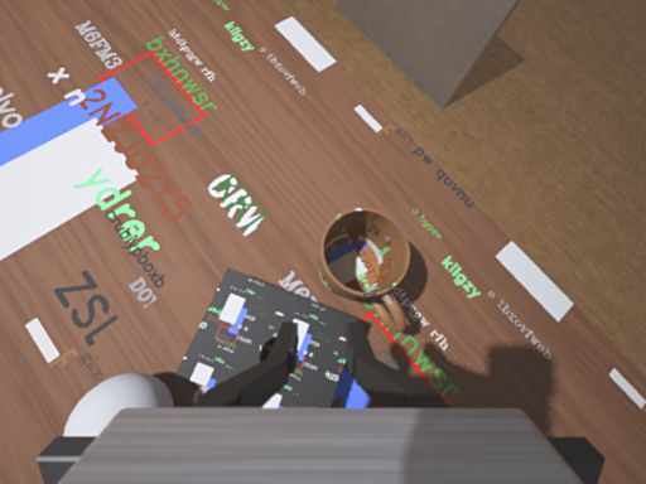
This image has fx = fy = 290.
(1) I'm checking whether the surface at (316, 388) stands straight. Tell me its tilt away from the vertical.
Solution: Around 90°.
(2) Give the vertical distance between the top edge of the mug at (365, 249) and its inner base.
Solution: Around 6.6cm.
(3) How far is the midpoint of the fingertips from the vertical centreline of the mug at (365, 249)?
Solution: Around 7.5cm.
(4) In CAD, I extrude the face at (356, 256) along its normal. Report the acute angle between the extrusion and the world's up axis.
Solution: Around 0°.
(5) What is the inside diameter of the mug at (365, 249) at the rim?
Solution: Around 6.8cm.
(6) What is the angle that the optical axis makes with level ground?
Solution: Around 73°.
